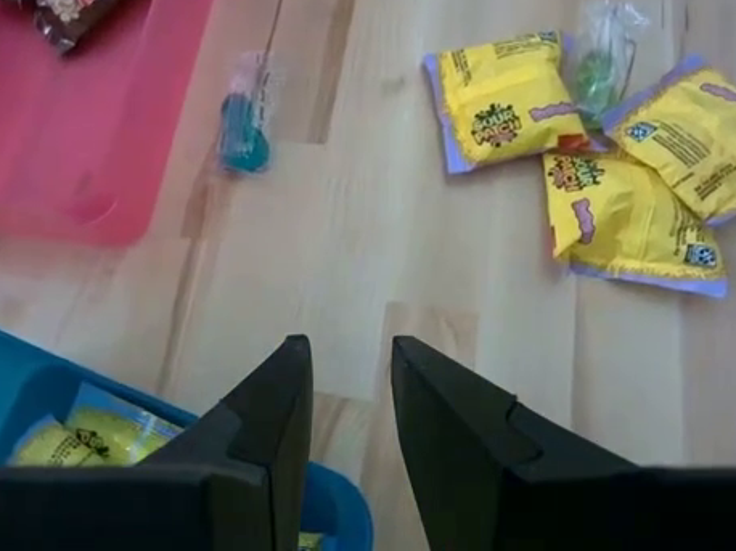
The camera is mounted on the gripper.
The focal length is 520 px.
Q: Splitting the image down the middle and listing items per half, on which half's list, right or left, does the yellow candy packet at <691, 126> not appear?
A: left
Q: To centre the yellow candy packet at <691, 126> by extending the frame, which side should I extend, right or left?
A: right
